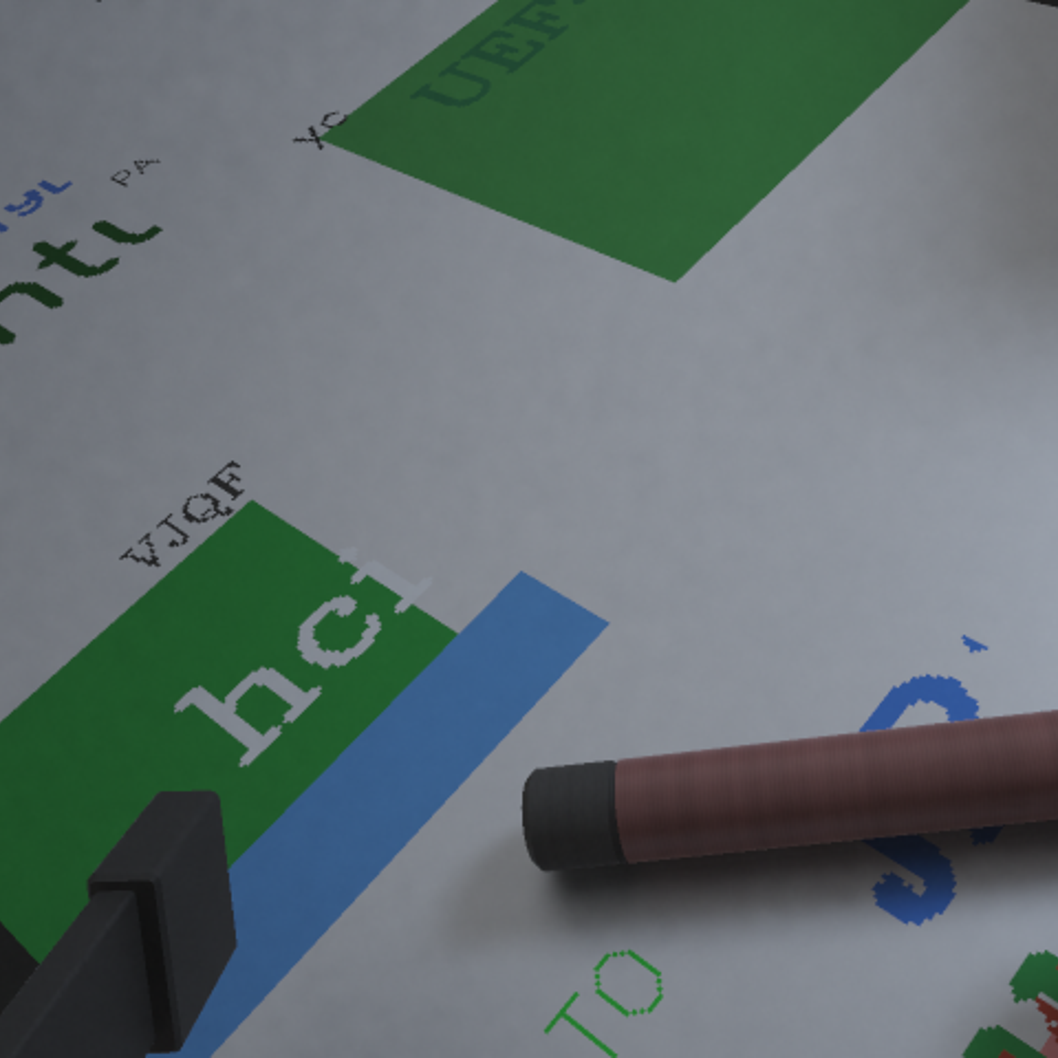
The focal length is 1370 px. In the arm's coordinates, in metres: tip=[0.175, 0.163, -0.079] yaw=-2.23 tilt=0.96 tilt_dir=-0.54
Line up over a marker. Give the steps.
Marker: at (1001, 770)
Going straight down, the gripper lands at: (710, 937)
Error right in the image ≈ 0.036 m
Error up in the image ≈ 0.012 m
Image right, in the arm's axes = (cos(yaw), sin(yaw)) = (cos(-2.23), sin(-2.23)) = (-0.612, -0.790)
Image up, in the arm's axes = (-sin(yaw), cos(yaw)) = (0.790, -0.612)
Move = error right · image right + error up · image up = 0.036 · (-0.612, -0.790) + 0.012 · (0.790, -0.612) = (-0.013, -0.036) m
Target = tip + move = (0.175, 0.163) + (-0.013, -0.036) = (0.162, 0.127) m
Distance to move = √((-0.013)² + (-0.036)²) = 0.038 m
Lined up before the move (within 0.02 m)? 0.038 ≥ 0.02, so no
